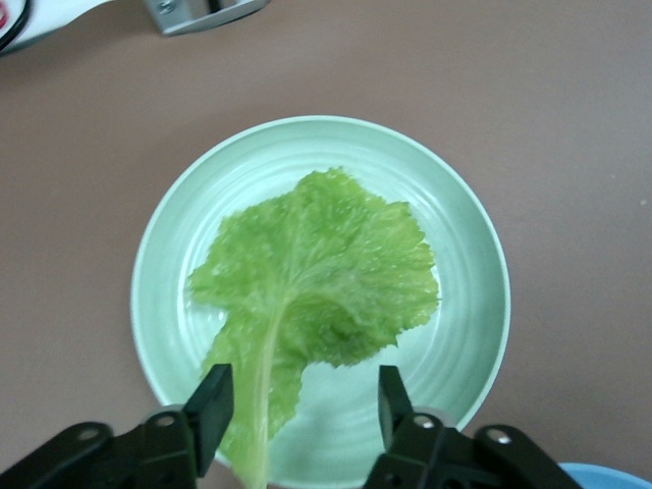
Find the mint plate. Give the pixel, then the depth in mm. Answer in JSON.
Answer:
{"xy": [465, 294], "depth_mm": 224}

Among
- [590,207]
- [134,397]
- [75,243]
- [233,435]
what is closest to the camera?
[233,435]

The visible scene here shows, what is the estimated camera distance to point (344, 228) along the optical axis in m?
0.220

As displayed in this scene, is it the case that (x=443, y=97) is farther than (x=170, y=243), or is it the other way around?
(x=443, y=97)

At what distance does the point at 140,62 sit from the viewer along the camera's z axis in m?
0.272

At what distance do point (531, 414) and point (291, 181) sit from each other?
19.2 cm

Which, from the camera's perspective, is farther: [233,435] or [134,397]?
[134,397]

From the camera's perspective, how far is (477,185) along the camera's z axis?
25.9 centimetres

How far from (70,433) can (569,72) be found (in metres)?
0.363

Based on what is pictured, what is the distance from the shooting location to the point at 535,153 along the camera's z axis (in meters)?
0.270

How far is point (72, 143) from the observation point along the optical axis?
0.250m

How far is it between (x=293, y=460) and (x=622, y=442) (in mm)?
181

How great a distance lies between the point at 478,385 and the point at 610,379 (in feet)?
0.303

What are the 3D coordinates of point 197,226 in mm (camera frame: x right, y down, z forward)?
(-75, -13, 224)

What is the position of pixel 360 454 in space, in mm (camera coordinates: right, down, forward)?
(15, 99, 189)

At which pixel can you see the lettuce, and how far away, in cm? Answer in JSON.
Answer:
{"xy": [317, 275], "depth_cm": 20.9}

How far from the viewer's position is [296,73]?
10.93 inches

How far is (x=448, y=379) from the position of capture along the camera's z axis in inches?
8.14

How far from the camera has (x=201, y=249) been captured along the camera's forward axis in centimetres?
22.2
